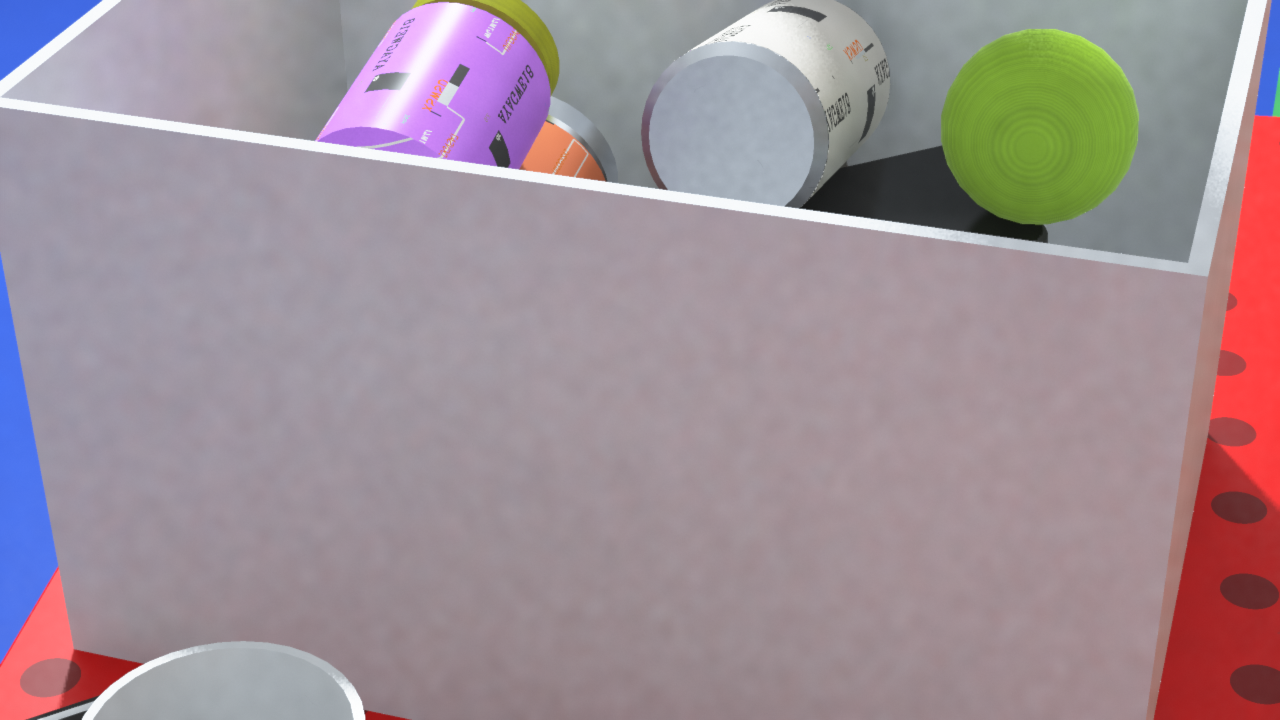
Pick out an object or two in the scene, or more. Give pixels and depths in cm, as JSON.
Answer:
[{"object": "can", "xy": [767, 105], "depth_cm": 77.0}]

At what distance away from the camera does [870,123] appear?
85.1 cm

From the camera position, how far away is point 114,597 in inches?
32.01

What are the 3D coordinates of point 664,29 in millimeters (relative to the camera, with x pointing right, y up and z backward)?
(10, 132, -917)

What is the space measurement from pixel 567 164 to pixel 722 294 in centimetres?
19.0

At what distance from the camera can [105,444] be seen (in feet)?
2.54

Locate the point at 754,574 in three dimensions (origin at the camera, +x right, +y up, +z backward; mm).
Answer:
(36, -67, -718)

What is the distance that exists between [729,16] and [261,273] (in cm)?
26.7

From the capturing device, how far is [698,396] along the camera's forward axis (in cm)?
68.9

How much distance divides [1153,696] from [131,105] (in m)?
0.40

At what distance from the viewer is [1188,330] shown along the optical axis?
24.69 inches

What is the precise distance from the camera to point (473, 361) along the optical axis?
709mm

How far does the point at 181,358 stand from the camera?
74.5 centimetres

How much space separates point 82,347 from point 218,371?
0.05 meters

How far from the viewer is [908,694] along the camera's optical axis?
2.377ft

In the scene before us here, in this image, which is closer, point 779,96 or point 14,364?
point 779,96

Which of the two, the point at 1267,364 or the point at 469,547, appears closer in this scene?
the point at 469,547
